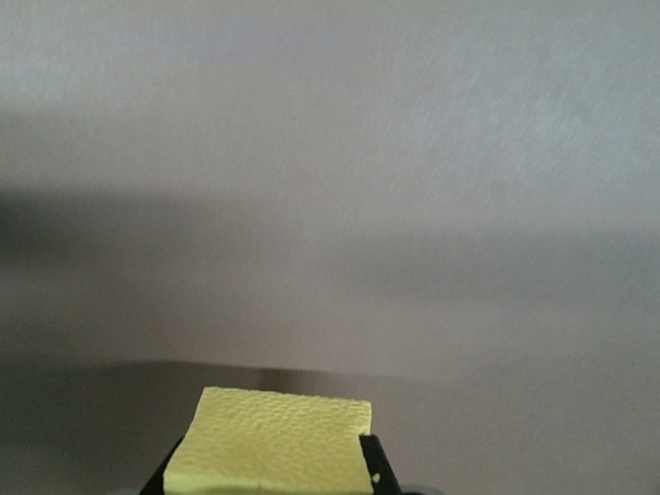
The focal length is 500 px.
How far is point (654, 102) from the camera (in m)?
0.198
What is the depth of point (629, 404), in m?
0.226
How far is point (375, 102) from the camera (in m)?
0.195
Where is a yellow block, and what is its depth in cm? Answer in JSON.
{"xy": [266, 481], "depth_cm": 12.5}
